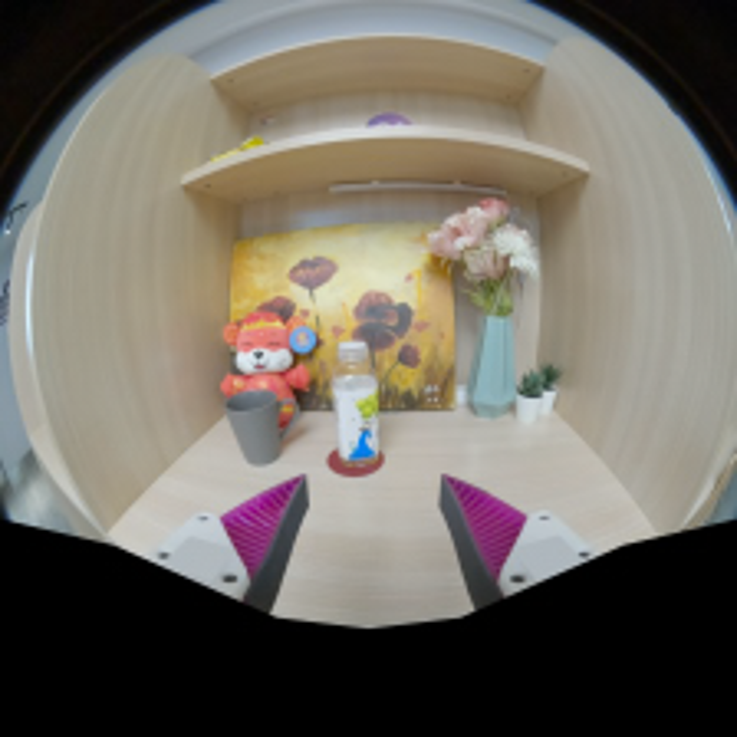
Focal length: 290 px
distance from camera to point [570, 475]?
33.5cm
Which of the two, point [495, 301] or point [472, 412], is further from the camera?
point [472, 412]
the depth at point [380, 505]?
33.9cm
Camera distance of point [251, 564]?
7.5cm
